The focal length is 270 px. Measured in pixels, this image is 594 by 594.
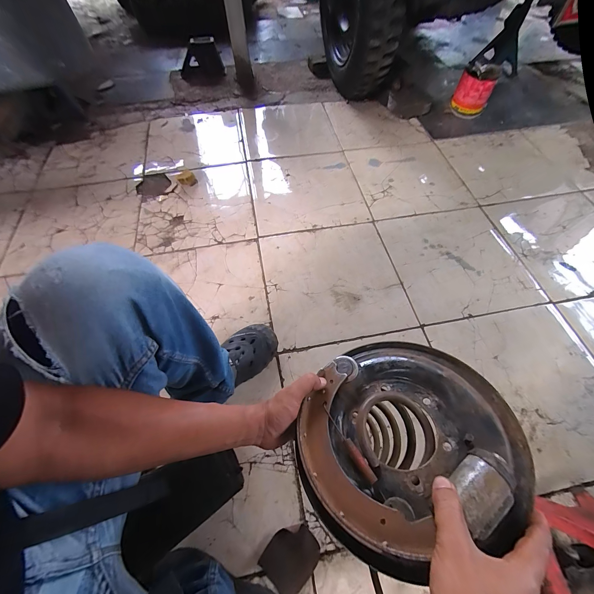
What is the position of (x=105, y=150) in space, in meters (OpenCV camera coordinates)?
(-0.792, -0.605, 1.117)

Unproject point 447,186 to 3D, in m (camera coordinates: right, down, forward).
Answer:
(0.560, -0.411, 1.006)

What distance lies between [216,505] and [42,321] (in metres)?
0.385

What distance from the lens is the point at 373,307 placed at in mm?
779

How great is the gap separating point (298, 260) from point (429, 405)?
0.578m

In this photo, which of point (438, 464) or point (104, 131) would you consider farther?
point (104, 131)

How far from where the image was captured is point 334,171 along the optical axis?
1.068 meters

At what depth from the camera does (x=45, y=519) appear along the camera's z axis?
0.257 metres

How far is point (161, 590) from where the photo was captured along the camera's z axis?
259 millimetres

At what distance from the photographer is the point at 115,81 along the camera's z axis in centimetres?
121.5

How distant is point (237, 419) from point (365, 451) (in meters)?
0.166

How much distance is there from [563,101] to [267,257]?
1544 mm

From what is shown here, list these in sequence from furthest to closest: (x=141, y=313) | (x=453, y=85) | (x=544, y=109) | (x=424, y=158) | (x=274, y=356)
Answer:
(x=453, y=85)
(x=544, y=109)
(x=424, y=158)
(x=274, y=356)
(x=141, y=313)

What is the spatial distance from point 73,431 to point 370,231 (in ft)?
2.910

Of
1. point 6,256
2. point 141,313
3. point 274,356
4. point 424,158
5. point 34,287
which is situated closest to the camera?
point 34,287

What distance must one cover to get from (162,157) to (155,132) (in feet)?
0.395

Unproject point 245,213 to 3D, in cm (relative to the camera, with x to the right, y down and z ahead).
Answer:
(-18.1, -29.4, 95.6)

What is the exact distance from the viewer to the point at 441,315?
76.6 centimetres

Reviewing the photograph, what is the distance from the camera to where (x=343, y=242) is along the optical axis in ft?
2.947

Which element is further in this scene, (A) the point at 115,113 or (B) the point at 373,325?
(A) the point at 115,113

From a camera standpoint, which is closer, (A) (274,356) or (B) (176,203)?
(A) (274,356)

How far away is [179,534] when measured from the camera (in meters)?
0.416

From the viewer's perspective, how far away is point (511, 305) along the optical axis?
77.6cm
